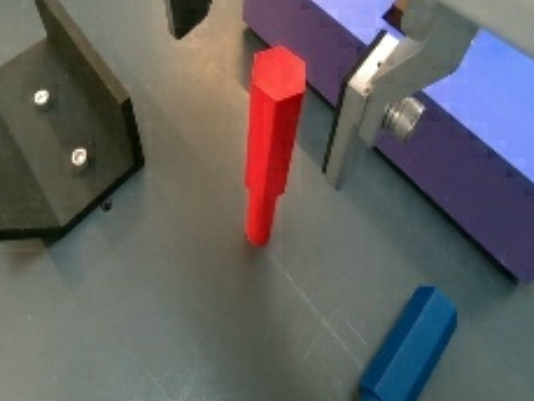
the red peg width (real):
0.019 m
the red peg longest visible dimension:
0.097 m
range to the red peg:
0.136 m
